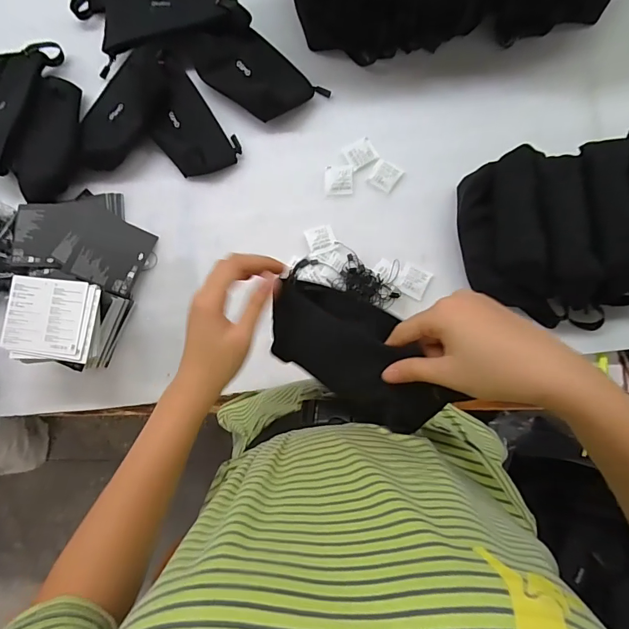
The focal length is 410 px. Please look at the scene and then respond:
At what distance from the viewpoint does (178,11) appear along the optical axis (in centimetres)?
59.6

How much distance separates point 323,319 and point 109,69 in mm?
544

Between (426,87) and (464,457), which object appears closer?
(464,457)

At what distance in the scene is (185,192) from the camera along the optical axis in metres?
0.60

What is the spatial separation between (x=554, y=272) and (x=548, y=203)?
0.09m

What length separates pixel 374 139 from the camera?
0.59 m

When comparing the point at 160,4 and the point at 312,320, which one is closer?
the point at 312,320

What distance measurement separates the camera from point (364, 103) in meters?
0.59

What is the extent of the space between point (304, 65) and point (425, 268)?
1.129 feet

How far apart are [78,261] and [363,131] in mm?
435

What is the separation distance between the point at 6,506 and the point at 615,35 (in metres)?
1.89

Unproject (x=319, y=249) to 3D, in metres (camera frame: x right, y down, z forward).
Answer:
(0.006, -0.090, 0.569)

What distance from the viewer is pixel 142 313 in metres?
0.58

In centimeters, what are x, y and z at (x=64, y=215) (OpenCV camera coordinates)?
(-34.1, -13.6, 56.3)

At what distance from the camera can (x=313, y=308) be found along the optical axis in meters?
0.39

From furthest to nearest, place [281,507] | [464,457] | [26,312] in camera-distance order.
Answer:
1. [26,312]
2. [464,457]
3. [281,507]

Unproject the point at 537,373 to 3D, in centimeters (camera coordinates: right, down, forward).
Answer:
(13.6, 3.6, 25.1)

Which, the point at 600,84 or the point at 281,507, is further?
the point at 600,84

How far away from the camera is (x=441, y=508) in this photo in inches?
9.95

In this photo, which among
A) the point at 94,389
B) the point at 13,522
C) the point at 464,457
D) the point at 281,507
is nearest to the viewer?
the point at 281,507

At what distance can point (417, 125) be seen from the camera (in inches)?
22.92

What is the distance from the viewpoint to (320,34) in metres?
0.59

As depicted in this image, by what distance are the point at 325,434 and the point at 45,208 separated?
51.0 cm
